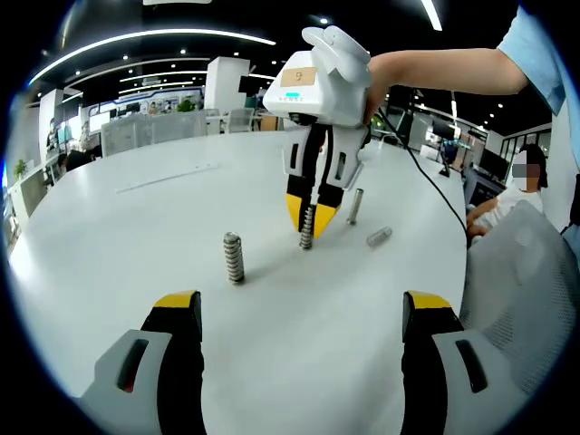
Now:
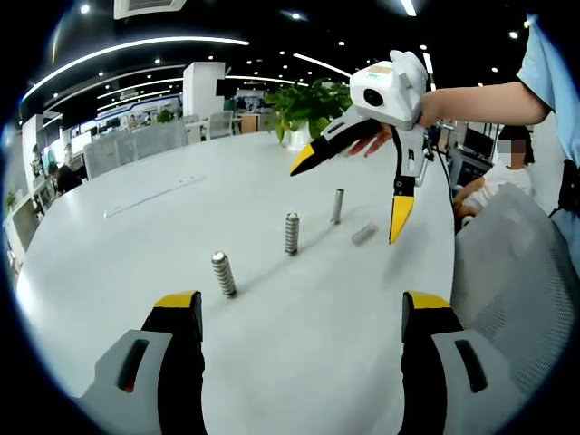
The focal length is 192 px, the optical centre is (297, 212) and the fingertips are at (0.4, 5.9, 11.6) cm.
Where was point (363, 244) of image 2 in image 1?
[377, 247]
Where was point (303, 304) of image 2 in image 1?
[312, 299]
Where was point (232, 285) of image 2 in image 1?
[241, 271]
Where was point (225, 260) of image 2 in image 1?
[237, 242]
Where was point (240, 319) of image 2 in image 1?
[245, 307]
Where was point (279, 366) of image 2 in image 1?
[280, 360]
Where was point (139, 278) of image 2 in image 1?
[143, 258]
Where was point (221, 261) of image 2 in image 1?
[233, 242]
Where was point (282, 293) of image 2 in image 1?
[292, 285]
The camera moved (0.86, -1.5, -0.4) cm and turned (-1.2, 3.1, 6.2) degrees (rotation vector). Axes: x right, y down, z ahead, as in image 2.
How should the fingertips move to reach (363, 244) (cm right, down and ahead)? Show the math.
In image 1: (377, 247)
Lens distortion: small
With the camera's turn undone = (377, 247) rotated by (1.2, -3.1, -6.2) degrees = (368, 234)
Parallax in y = 234 - 244 = -10 px
Pixels from centre = 234 - 212 = 22 px
Depth = (focal length · move down - pixels from centre · move ahead) / parallax = (192 · (-1.5) - 22 · (-0.4)) / (-10) = (-288 - (-8.8)) / (-10) = -279.2 / (-10) = 27.9 cm
Right of the camera ≈ 10.1 cm
Down from the camera ≈ 5.0 cm
From the fingertips = (right, down, depth) - fingertips = (10.1, 5.0, 27.9) - (0.4, 5.9, 11.6) = (9.7, -0.9, 16.3) cm
Between the fingers? no
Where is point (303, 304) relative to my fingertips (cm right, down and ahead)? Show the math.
In image 1: (312, 299)
Lens distortion: too large to triangulate
Depth ≈ 18.3 cm
Right of the camera ≈ 0.6 cm
Down from the camera ≈ 9.6 cm
From the fingertips = (right, down, depth) - fingertips = (0.6, 9.6, 18.3) - (0.4, 5.9, 11.6) = (0.2, 3.7, 6.7) cm
Between the fingers? no
